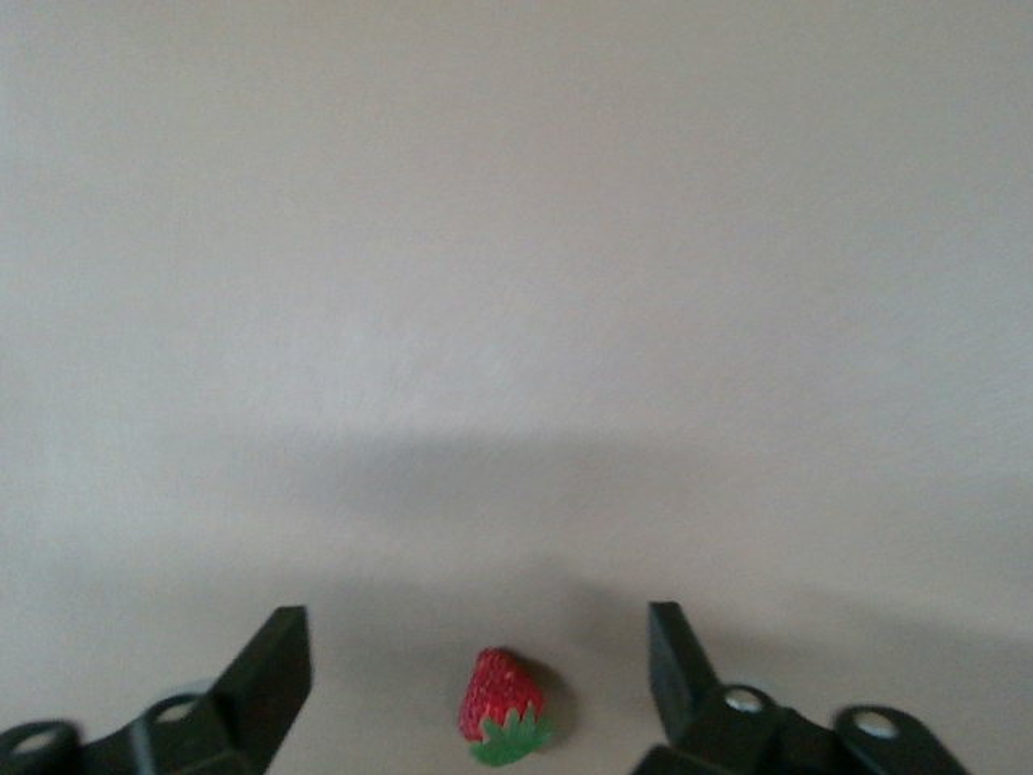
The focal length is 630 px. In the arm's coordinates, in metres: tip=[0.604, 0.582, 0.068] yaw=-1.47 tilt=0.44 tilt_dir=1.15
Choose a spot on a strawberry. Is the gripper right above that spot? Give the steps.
Strawberry: at (504, 707)
Where the gripper would land: (565, 567)
Error right in the image ~ -0.019 m
Error up in the image ~ -0.048 m
Image right, in the arm's axes = (cos(yaw), sin(yaw)) = (cos(-1.47), sin(-1.47)) = (0.101, -0.995)
Image up, in the arm's axes = (-sin(yaw), cos(yaw)) = (0.995, 0.101)
Move = error right * image right + error up * image up = -0.019 * (0.101, -0.995) + (-0.048) * (0.995, 0.101) = (-0.050, 0.014) m
Target = tip + move = (0.604, 0.582) + (-0.050, 0.014) = (0.554, 0.596) m
Distance to move = sqrt((-0.050)**2 + 0.014**2) = 0.052 m
Lined up (within 0.02 m)? 0.052 >= 0.02, so no
